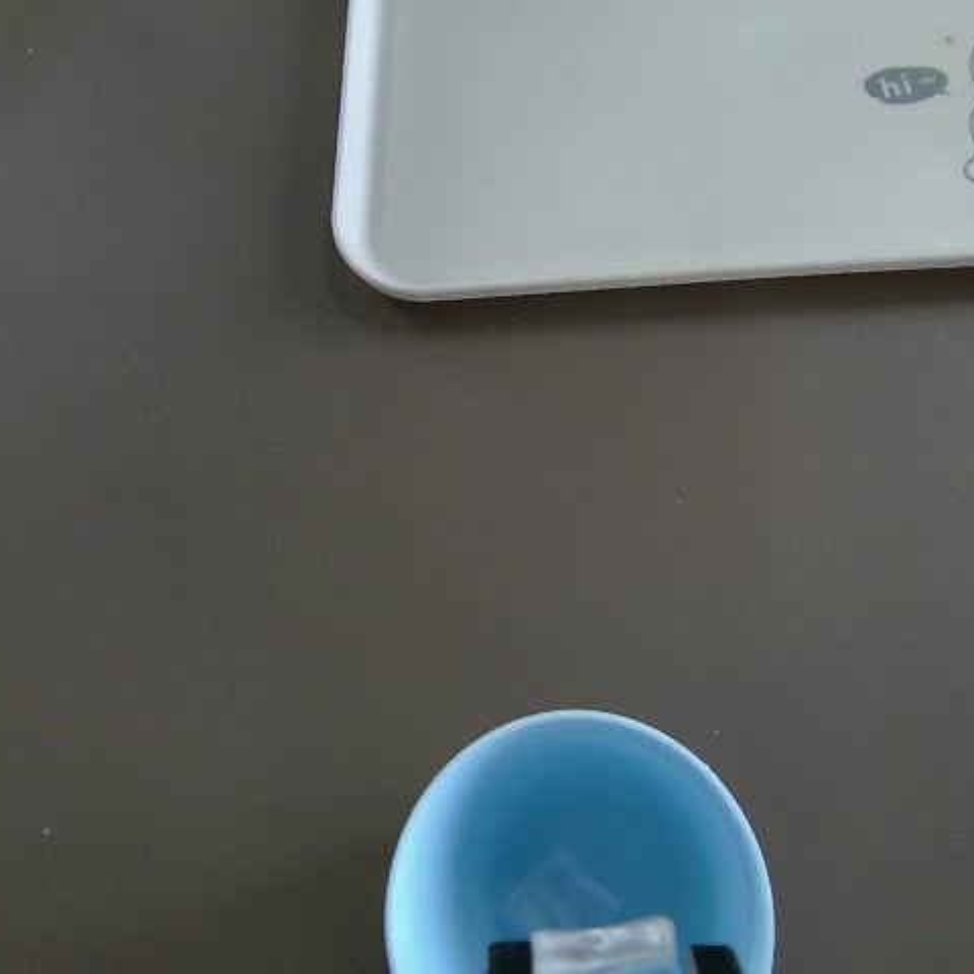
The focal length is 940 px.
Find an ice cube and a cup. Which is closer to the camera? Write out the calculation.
Ice cube: at (595, 942), depth ~ 16.5 cm
Cup: at (459, 830), depth ~ 21.8 cm
Depths: 16.5 < 21.8
Closer: ice cube
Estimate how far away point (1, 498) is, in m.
0.325
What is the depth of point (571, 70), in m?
0.353
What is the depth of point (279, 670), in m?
0.293
